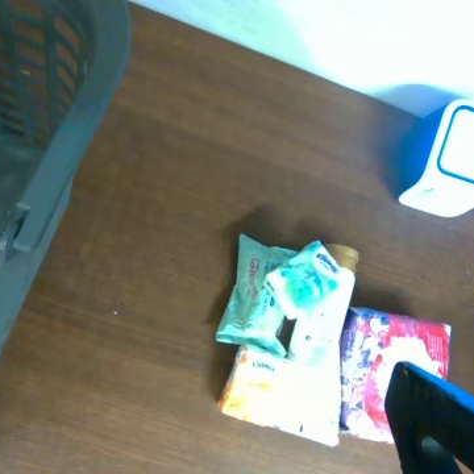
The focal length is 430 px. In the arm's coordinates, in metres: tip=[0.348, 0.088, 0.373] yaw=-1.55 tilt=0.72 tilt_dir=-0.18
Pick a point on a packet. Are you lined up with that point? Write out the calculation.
Packet: at (252, 320)
Going straight down, the gripper lands at: (114, 354)
Gap right in the picture ≈ 0.144 m
Gap up in the picture ≈ 0.036 m
Picture right, in the arm's axes = (cos(yaw), sin(yaw)) = (cos(-1.55), sin(-1.55)) = (0.021, -1.000)
Picture up, in the arm's axes = (-sin(yaw), cos(yaw)) = (1.000, 0.021)
Move = gap right × picture right + gap up × picture up = 0.144 × (0.021, -1.000) + 0.036 × (1.000, 0.021) = (0.039, -0.143) m
New position = tip + move = (0.348, 0.088) + (0.039, -0.143) = (0.387, -0.055) m
Length of the move = √(0.039² + (-0.143)²) = 0.148 m
Lined up (within 0.02 m)? 0.148 ≥ 0.02, so no
